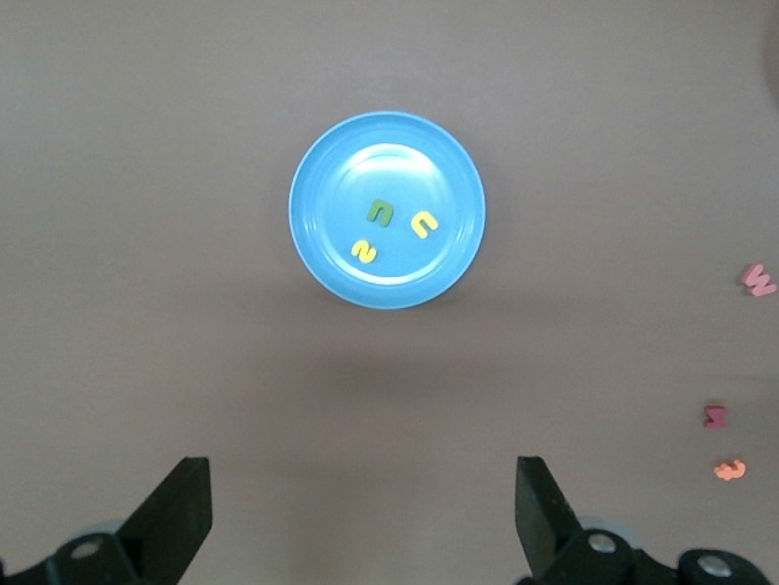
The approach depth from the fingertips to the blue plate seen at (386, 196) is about 15.0 in.
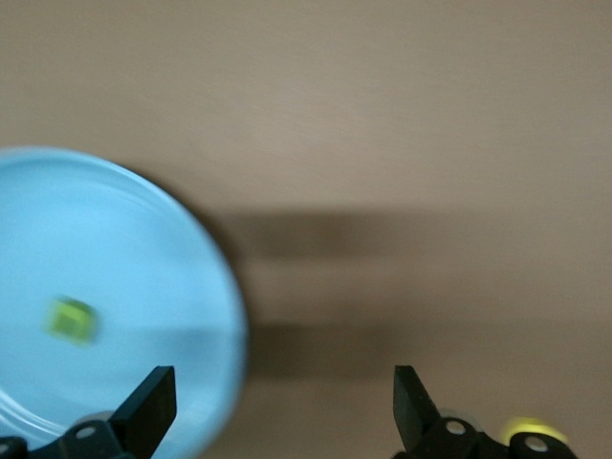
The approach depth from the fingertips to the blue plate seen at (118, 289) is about 2.1 in.
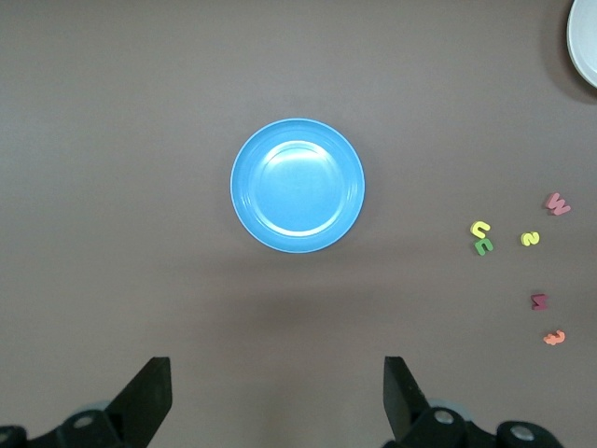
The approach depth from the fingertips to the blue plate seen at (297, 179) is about 15.5 in.
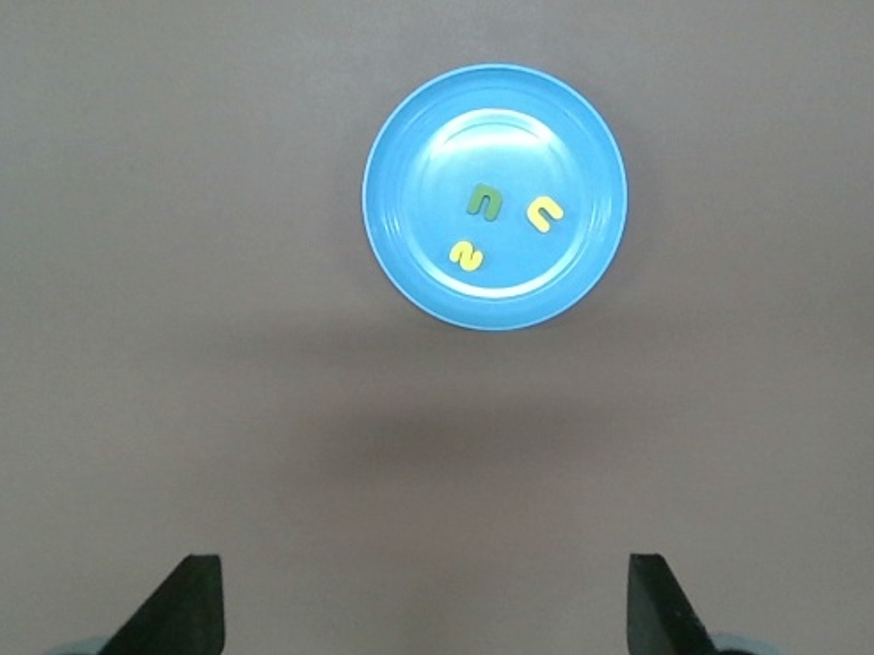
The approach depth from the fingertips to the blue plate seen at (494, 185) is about 14.9 in.
